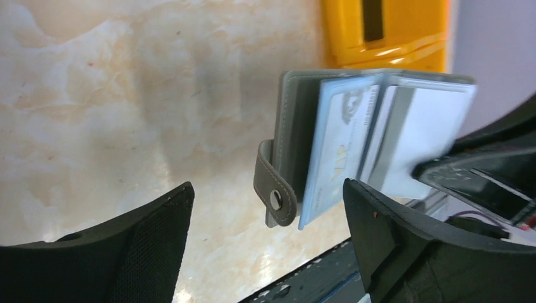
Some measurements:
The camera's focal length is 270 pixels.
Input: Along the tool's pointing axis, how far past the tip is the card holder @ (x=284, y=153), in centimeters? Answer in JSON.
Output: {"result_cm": 1.6}
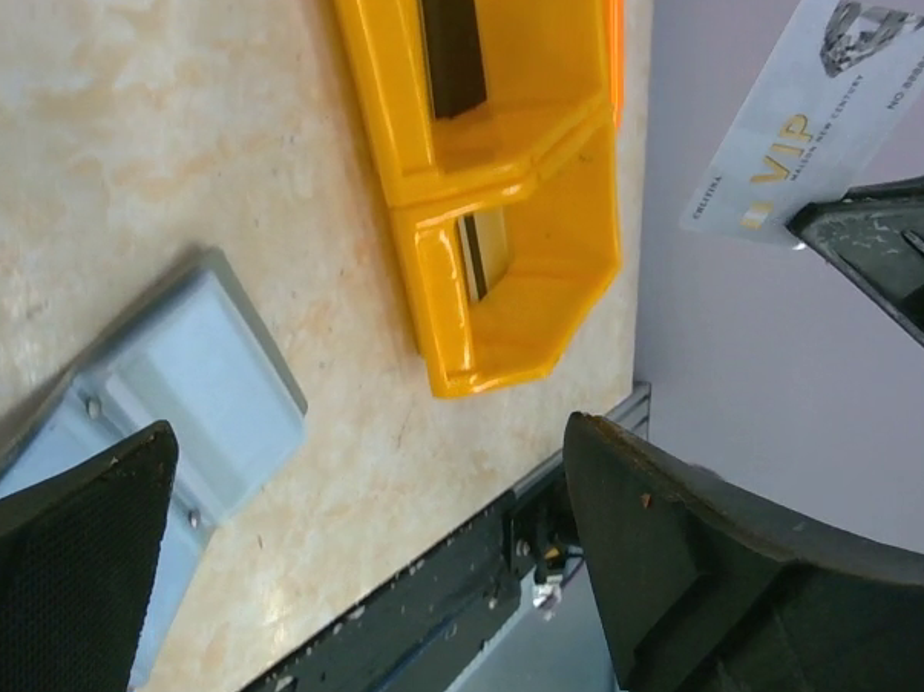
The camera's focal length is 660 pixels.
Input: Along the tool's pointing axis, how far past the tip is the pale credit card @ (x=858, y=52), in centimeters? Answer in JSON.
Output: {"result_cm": 12.5}
